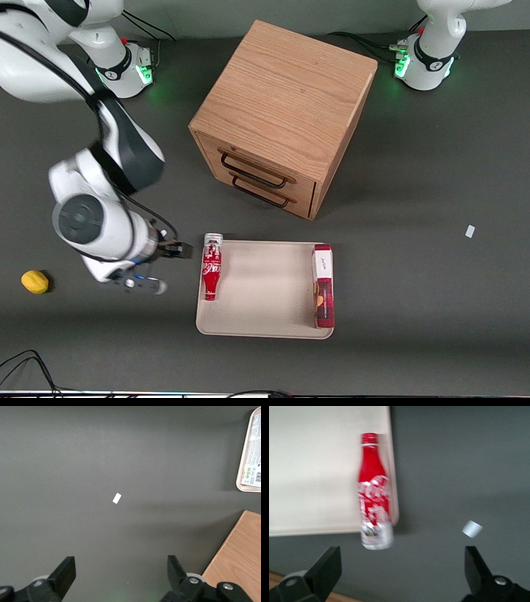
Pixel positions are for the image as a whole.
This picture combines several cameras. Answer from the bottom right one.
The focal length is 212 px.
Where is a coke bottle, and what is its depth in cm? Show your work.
Position in the image: (373, 490)
Endpoints: (370, 433), (377, 549)
Size in pixels = √((377 − 370)² + (549 − 433)²) = 116 px
Real size ≈ 19.7 cm
Depth = focal length × real size ÷ size in pixels = 212 × 19.7 ÷ 116 = 36.0 cm
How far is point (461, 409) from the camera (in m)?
0.37
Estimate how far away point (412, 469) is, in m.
0.39
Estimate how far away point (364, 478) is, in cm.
34.6
